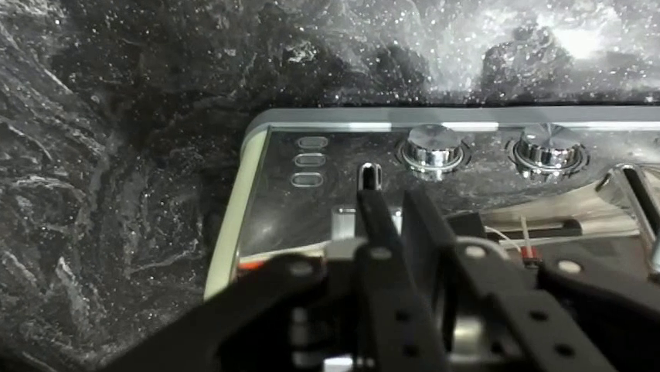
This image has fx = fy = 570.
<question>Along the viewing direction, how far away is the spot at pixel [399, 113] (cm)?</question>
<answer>32.6 cm</answer>
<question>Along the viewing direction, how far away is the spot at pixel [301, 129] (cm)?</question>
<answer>31.6 cm</answer>
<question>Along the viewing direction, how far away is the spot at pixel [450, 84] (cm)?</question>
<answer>33.5 cm</answer>
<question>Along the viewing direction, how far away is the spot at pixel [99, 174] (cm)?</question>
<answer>37.4 cm</answer>
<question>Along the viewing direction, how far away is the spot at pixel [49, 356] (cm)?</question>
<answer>49.5 cm</answer>
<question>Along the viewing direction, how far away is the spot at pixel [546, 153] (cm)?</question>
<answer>29.7 cm</answer>
